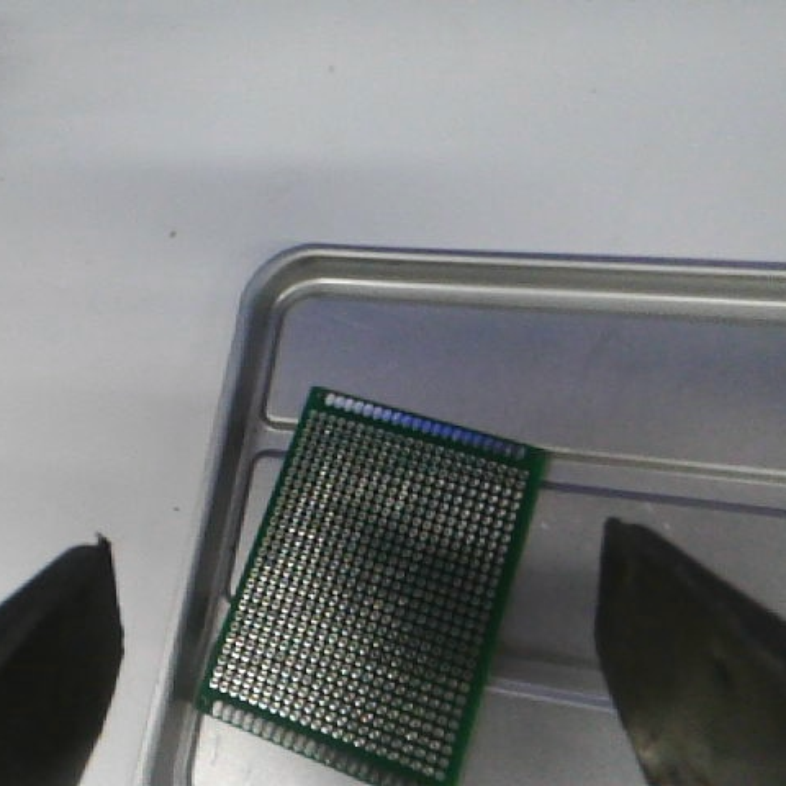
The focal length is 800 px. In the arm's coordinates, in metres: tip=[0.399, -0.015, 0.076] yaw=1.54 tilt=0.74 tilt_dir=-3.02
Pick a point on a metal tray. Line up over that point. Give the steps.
Metal tray: pixel (695, 393)
Where the gripper would land: (407, 628)
Error right in the picture: about 0.070 m
Error up in the picture: about 0.051 m
Picture right, in the arm's axes = (cos(yaw), sin(yaw)) = (cos(1.54), sin(1.54)) = (0.031, 1.000)
Picture up, in the arm's axes = (-sin(yaw), cos(yaw)) = (-1.000, 0.031)
Move = error right * picture right + error up * picture up = 0.070 * (0.031, 1.000) + 0.051 * (-1.000, 0.031) = (-0.049, 0.072) m
Goal = tip + move = (0.399, -0.015) + (-0.049, 0.072) = (0.350, 0.057) m
Length of the move = sqrt((-0.049)^2 + 0.072^2) = 0.087 m
Lined up to begin with (within 0.02 m)? 0.087 >= 0.02, so no
